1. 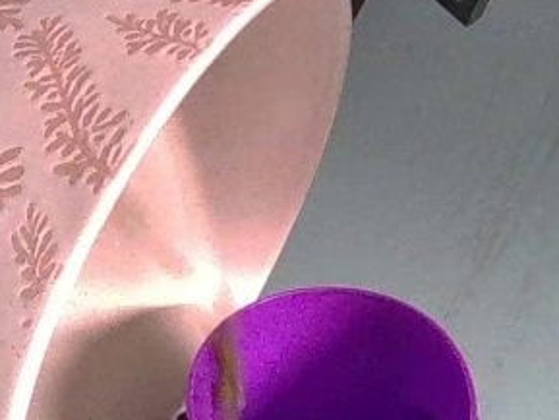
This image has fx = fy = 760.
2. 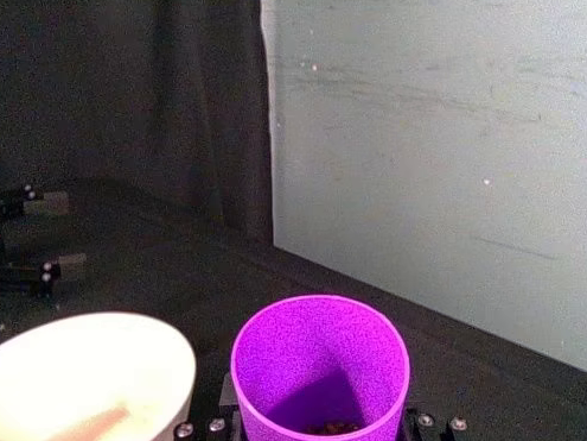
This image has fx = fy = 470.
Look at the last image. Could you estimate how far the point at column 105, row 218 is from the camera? 0.672 m.
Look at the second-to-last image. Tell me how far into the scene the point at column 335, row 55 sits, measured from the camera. 0.197 m.
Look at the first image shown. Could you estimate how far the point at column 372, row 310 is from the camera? 0.159 m.
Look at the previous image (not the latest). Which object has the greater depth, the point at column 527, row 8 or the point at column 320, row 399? The point at column 527, row 8.
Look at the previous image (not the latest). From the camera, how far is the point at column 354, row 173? 0.786 m.
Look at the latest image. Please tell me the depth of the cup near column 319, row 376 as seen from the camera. 0.167 m.
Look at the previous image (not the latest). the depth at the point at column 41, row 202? 0.114 m.
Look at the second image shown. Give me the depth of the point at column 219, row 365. 0.389 m.
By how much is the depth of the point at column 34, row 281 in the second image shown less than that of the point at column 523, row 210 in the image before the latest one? 0.429 m.
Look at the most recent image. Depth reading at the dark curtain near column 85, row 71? 0.768 m.
